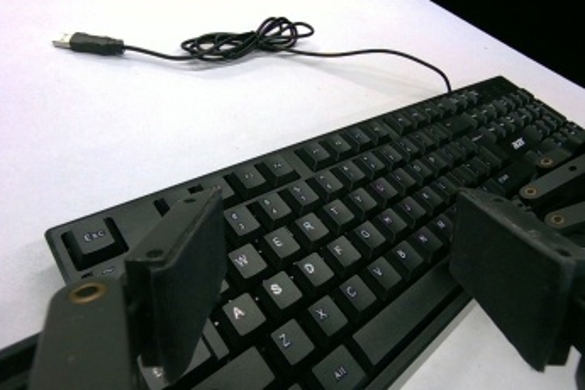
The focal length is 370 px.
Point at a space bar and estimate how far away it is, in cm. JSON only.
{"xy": [378, 338], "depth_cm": 15.1}
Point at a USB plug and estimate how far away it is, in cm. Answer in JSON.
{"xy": [82, 43], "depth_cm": 26.2}
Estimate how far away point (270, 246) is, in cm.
16.4
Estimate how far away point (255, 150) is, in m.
0.24
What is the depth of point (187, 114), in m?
0.25
